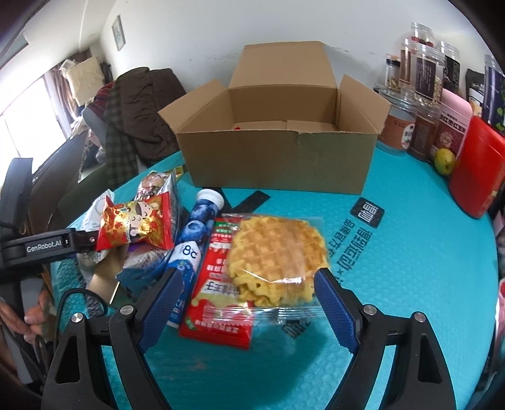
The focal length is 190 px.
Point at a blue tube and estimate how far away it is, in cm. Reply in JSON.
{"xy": [195, 234], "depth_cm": 17.9}
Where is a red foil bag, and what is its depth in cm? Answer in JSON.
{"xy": [134, 221], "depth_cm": 14.1}
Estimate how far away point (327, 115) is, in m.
0.35
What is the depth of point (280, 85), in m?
0.33
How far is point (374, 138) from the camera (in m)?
0.16
